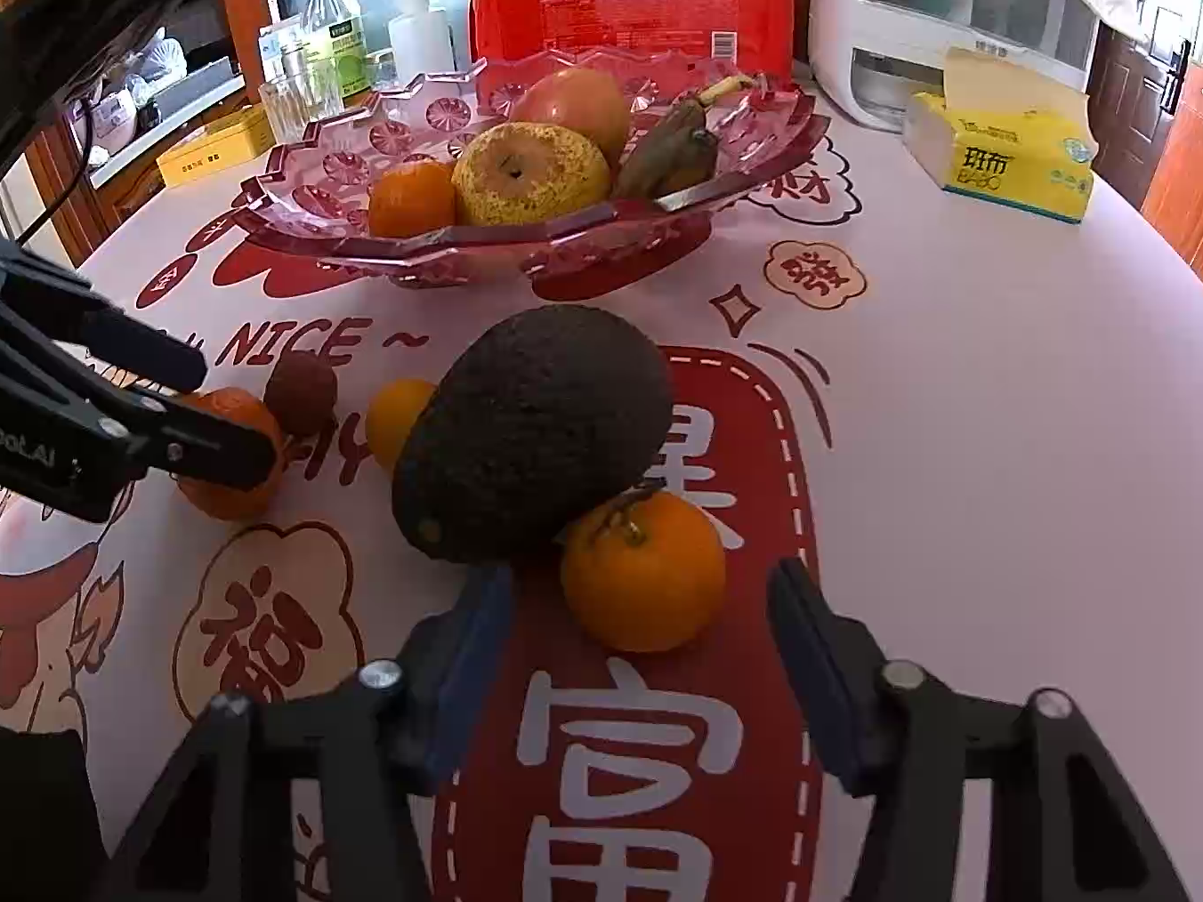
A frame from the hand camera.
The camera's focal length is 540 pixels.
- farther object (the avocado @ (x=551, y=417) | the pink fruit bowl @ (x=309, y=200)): the pink fruit bowl
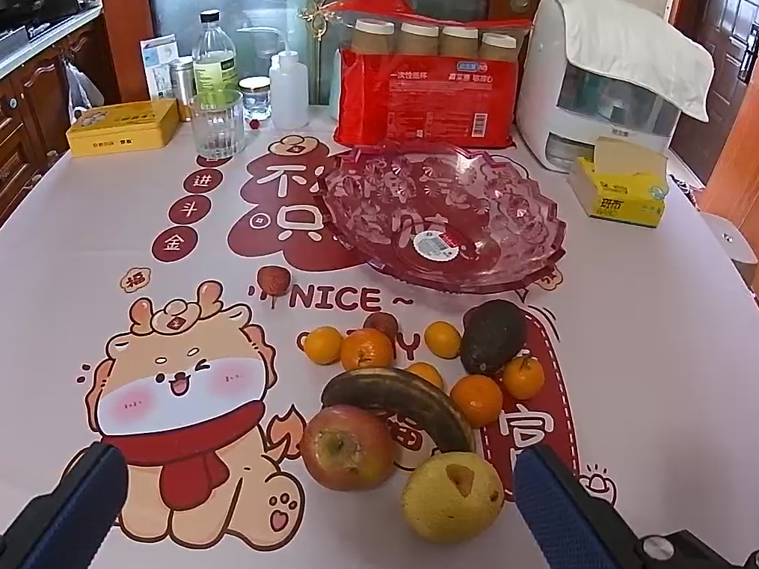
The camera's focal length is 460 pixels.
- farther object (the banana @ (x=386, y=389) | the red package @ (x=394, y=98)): the red package
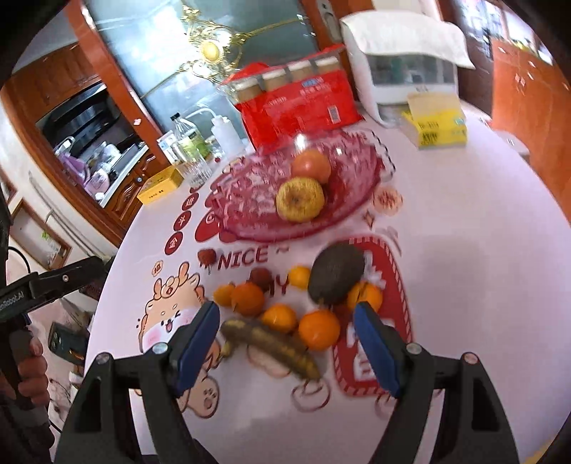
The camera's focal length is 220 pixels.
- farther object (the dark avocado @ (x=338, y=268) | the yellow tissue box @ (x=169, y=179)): the yellow tissue box
